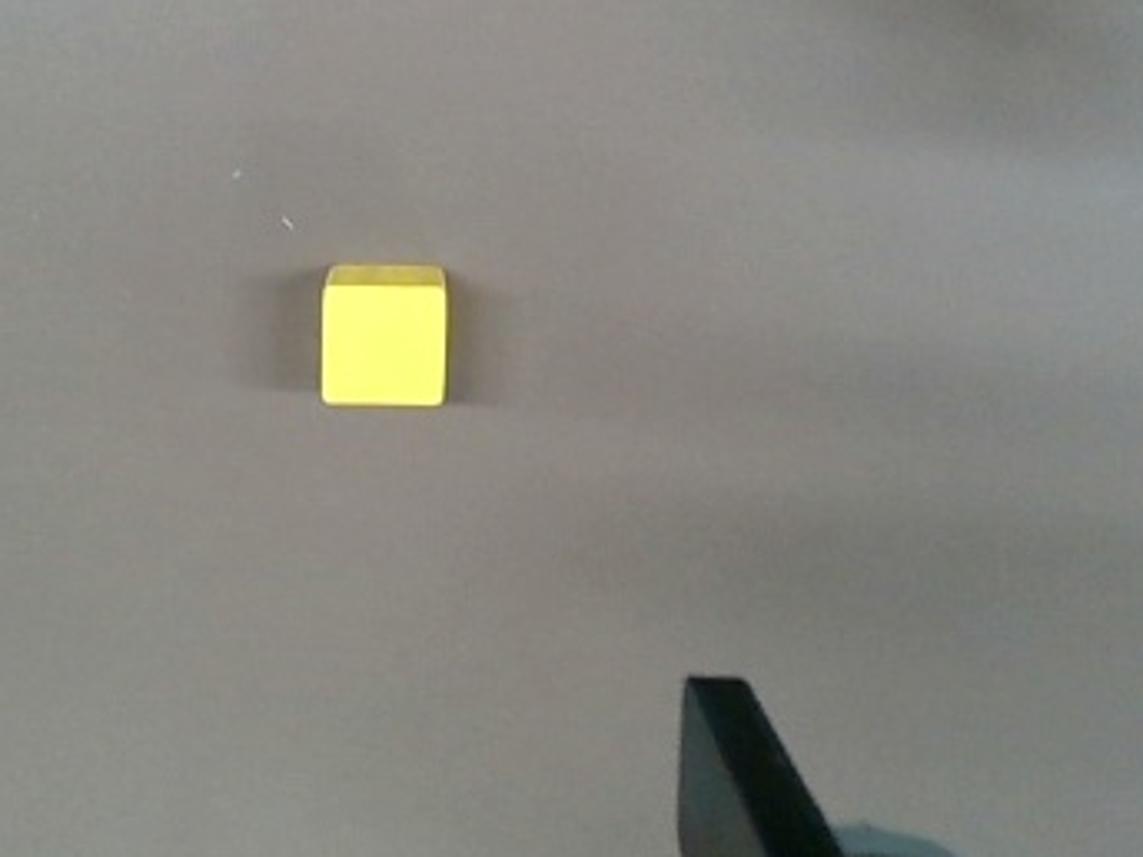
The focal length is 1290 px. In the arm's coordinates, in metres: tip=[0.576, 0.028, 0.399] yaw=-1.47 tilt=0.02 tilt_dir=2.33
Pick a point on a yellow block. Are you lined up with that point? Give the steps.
Yellow block: at (387, 310)
Where the gripper would land: (384, 256)
Error right in the picture ≈ 0.002 m
Error up in the picture ≈ -0.015 m
Picture right, in the arm's axes = (cos(yaw), sin(yaw)) = (cos(-1.47), sin(-1.47)) = (0.101, -0.995)
Picture up, in the arm's axes = (-sin(yaw), cos(yaw)) = (0.995, 0.101)
Move = error right · picture right + error up · picture up = 0.002 · (0.101, -0.995) + (-0.015) · (0.995, 0.101) = (-0.015, -0.004) m
Target = tip + move = (0.576, 0.028) + (-0.015, -0.004) = (0.561, 0.024) m
Length of the move = √((-0.015)² + (-0.004)²) = 0.016 m
Lined up (within 0.02 m)? 0.016 < 0.02, so yes
